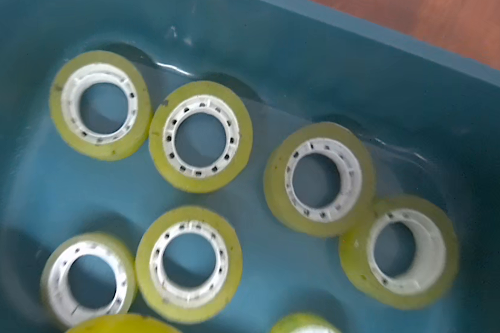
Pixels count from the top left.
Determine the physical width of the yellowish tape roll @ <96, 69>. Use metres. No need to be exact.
approx. 0.05m
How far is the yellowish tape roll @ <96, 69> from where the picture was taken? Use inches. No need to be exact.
approx. 8in
